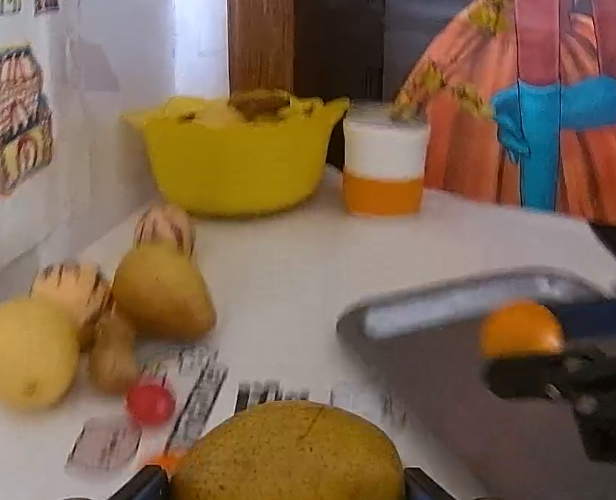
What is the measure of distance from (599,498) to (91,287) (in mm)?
288

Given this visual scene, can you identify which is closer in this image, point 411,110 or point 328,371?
point 328,371

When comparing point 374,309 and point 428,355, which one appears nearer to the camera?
point 428,355

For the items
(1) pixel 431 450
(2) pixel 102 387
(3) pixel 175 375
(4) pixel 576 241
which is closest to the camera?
(1) pixel 431 450

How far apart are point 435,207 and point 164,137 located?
285 mm

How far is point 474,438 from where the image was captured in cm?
24.3

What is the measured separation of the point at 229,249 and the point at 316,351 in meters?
0.17

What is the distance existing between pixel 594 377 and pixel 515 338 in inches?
1.96

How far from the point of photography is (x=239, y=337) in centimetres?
32.8

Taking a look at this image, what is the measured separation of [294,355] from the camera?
0.31 m

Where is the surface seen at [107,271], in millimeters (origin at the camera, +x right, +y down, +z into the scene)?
(-155, 14, 407)

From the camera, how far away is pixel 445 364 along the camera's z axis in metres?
0.30

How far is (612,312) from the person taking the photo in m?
0.20

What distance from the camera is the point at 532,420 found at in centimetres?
25.4

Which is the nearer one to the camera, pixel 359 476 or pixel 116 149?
pixel 359 476

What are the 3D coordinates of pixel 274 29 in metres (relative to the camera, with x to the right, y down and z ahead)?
(-0.035, -0.257, 0.600)

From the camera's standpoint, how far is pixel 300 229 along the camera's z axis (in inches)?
19.49

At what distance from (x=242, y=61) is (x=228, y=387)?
45.1 cm

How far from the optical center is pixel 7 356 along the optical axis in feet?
0.77

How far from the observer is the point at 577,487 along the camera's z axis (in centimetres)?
21.0

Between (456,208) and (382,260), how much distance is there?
0.18 metres

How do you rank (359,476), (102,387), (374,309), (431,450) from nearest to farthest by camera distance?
(359,476) → (431,450) → (102,387) → (374,309)

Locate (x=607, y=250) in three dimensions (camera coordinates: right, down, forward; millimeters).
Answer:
(301, -10, 497)
